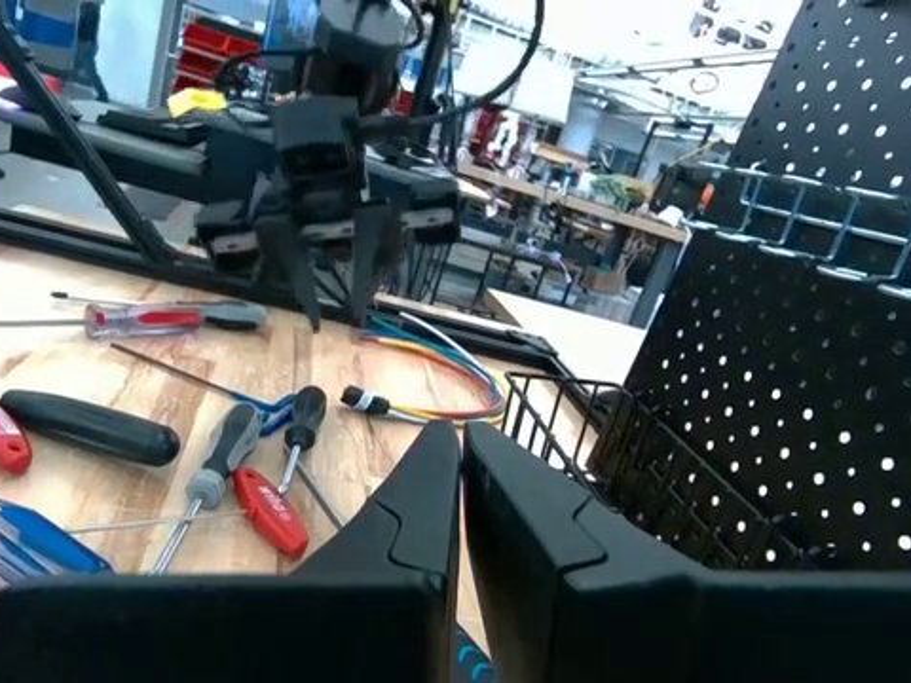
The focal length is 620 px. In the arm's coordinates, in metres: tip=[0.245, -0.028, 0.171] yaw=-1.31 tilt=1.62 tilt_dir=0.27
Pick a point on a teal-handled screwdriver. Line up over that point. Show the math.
Teal-handled screwdriver: at (23, 547)
Going straight down, the gripper lands: below the image
Gap right in the image ≈ -0.139 m
Gap up in the image ≈ 0.128 m
Image right, in the arm's axes = (cos(yaw), sin(yaw)) = (cos(-1.31), sin(-1.31)) = (0.258, -0.966)
Image up, in the arm's axes = (-sin(yaw), cos(yaw)) = (0.966, 0.258)
Move = gap right × image right + gap up × image up = -0.139 × (0.258, -0.966) + 0.128 × (0.966, 0.258) = (0.088, 0.167) m
Target = tip + move = (0.245, -0.028) + (0.088, 0.167) = (0.333, 0.139) m
Distance to move = √(0.088² + 0.167²) = 0.189 m
Lined up before moving (within 0.02 m)? 0.189 ≥ 0.02, so no
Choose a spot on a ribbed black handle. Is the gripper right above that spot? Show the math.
Ribbed black handle: at (78, 424)
Going straight down, the gripper lands: below the image
Gap right in the image ≈ -0.167 m
Gap up in the image ≈ 0.232 m
Image right, in the arm's axes = (cos(yaw), sin(yaw)) = (cos(-1.31), sin(-1.31)) = (0.258, -0.966)
Image up, in the arm's axes = (-sin(yaw), cos(yaw)) = (0.966, 0.258)
Move = gap right × image right + gap up × image up = -0.167 × (0.258, -0.966) + 0.232 × (0.966, 0.258) = (0.181, 0.221) m
Target = tip + move = (0.245, -0.028) + (0.181, 0.221) = (0.426, 0.193) m
Distance to move = √(0.181² + 0.221²) = 0.286 m
Lined up (within 0.02 m)? 0.286 ≥ 0.02, so no
